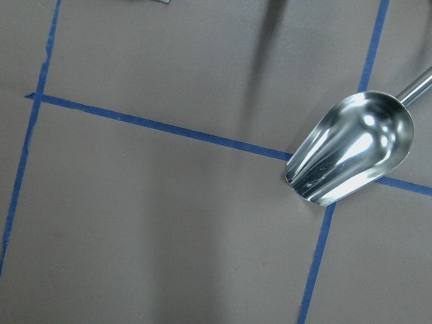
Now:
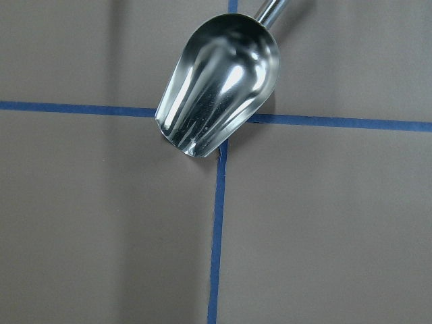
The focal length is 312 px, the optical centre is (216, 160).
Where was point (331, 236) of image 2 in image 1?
[412, 288]
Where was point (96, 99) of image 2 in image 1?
[228, 133]
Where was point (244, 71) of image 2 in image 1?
[373, 140]
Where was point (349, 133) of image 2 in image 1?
out of view
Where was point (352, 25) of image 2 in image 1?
out of view
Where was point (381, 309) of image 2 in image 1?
out of view
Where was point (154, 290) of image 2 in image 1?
[251, 306]
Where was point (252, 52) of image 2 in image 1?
[383, 125]
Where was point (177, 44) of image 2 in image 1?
[310, 98]
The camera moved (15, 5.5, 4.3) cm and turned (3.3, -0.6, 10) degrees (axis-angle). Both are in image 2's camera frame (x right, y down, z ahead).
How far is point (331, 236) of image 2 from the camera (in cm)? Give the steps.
In image 1: (412, 288)
Lens distortion: small
Without the rotation = (412, 288) rotated by (-3.3, 0.6, -10) degrees = (443, 273)
Disparity in x = 443 - 331 = 112 px
Pixels from centre = 443 - 216 = 227 px
Depth = (focal length · move right - pixels from centre · move ahead) / disparity = (312 · 15 - 227 · 4.3) / 112 = (4680 - 976.1) / 112 = 3703.9 / 112 = 33.1 cm
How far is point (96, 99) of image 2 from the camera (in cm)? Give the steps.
In image 1: (228, 133)
Lens distortion: small
Without the rotation = (228, 133) rotated by (-3.3, 0.6, -10) degrees = (228, 149)
Disparity in x = 228 - 96 = 132 px
Pixels from centre = 228 - 216 = 12 px
Depth = (focal length · move right - pixels from centre · move ahead) / disparity = (312 · 15 - 12 · 4.3) / 132 = (4680 - 51.6) / 132 = 4628.4 / 132 = 35.1 cm
